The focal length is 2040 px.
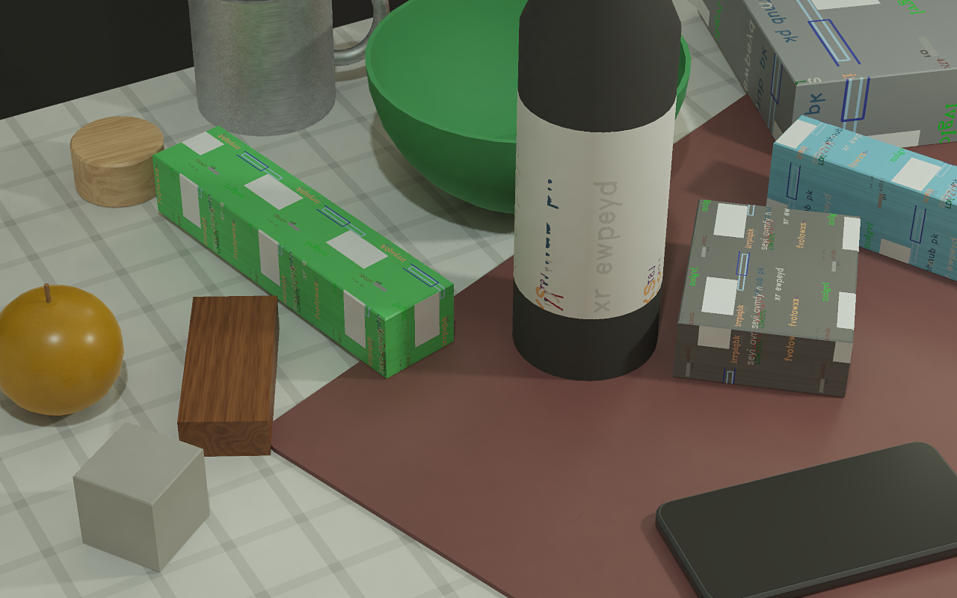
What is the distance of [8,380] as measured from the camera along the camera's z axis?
98.7 centimetres

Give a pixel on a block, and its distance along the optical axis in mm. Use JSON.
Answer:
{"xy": [142, 495], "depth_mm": 909}

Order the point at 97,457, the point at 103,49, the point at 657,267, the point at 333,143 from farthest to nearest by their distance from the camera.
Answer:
the point at 103,49 → the point at 333,143 → the point at 657,267 → the point at 97,457

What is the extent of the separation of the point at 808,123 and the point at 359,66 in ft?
0.988

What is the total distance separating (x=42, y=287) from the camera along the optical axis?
1.006 m

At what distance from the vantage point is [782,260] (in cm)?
105.9

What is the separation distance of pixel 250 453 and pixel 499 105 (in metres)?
0.322

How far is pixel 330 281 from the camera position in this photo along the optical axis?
1039 mm

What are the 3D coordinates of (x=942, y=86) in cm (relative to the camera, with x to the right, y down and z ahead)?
(27.0, -12.4, 118.8)

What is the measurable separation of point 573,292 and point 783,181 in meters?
0.191

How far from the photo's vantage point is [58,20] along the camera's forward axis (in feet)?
4.694

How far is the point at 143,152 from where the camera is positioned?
1153 mm

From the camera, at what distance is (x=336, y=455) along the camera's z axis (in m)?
0.991

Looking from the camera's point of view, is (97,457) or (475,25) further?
(475,25)

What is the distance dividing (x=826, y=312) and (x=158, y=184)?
37.8 centimetres

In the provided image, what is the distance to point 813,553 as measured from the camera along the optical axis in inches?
36.54

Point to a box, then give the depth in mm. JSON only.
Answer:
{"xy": [306, 250], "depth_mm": 1059}

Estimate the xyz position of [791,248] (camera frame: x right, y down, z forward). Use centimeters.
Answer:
(16.4, -2.6, 106.8)

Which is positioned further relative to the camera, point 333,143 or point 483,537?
point 333,143
